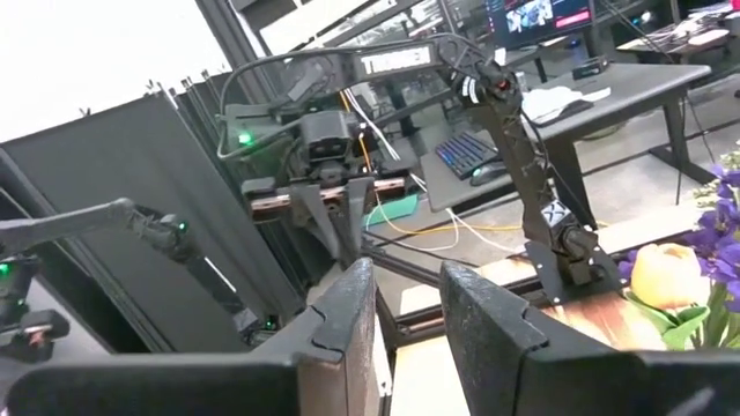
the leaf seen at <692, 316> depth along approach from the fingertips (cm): 10
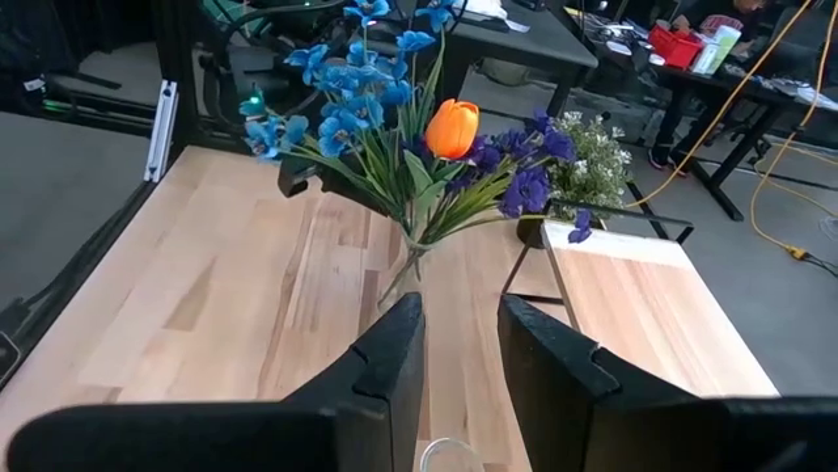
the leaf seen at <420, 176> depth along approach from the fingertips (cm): 25
